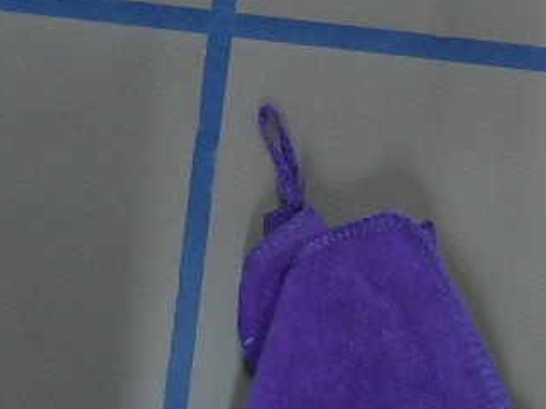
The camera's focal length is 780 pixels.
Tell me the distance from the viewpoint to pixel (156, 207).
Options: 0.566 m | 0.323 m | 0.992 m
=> 0.323 m
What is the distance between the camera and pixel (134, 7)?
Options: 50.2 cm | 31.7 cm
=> 31.7 cm
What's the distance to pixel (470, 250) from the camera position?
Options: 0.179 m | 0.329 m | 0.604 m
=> 0.329 m
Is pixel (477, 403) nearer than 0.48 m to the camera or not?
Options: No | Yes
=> Yes
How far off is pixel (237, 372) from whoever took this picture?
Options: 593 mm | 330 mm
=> 330 mm
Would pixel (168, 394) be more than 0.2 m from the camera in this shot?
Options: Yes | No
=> Yes
